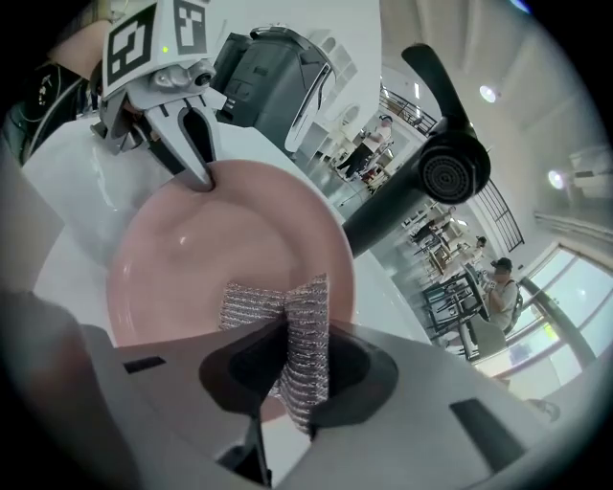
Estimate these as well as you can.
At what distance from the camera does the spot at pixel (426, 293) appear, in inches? 69.6 in.
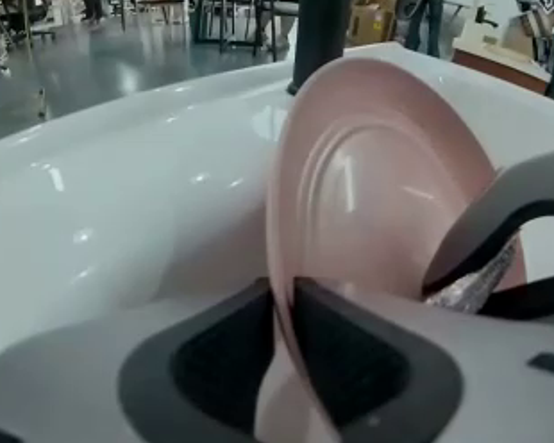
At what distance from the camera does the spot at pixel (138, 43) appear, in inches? 80.3 in.
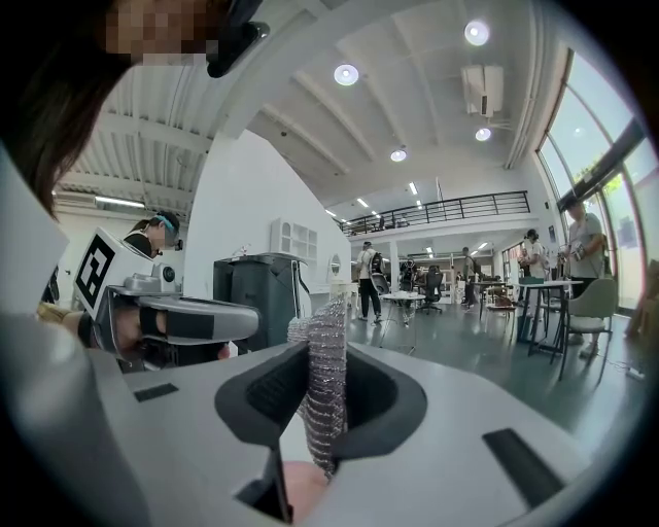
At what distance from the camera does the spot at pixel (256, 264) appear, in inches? 45.7 in.
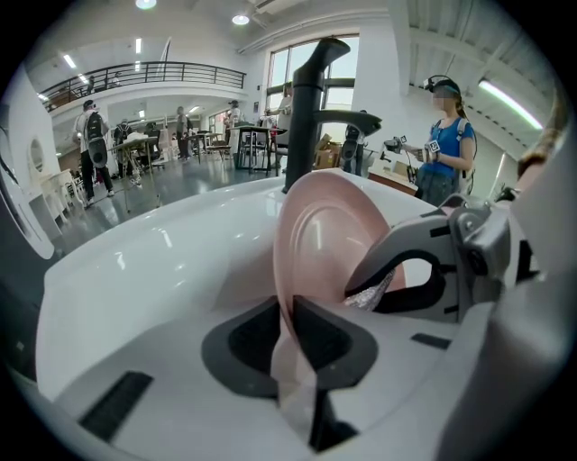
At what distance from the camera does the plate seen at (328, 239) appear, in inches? 6.2 in.
